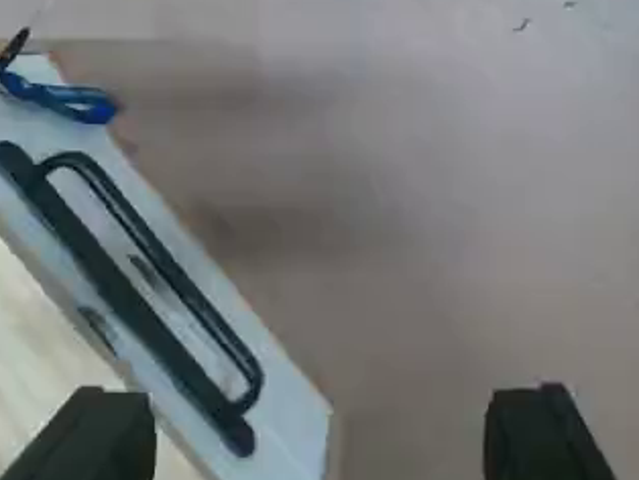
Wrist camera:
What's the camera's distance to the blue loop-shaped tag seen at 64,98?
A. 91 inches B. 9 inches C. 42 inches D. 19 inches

D

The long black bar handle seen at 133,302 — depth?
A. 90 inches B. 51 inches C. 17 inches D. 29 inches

C

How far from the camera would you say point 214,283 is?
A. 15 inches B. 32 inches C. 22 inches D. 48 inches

C

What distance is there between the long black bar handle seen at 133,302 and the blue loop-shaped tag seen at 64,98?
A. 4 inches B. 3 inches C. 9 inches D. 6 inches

D

